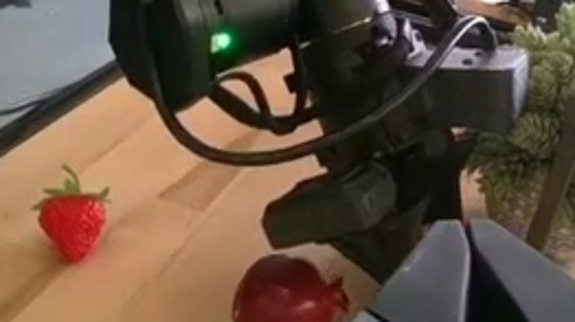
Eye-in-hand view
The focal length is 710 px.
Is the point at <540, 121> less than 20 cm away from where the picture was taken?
no
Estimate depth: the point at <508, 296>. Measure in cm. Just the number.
7.7
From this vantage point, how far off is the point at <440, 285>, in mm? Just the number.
79
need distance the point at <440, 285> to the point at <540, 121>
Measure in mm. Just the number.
298
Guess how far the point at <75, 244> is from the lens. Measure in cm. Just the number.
38.8
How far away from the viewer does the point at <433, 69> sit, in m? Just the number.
0.322
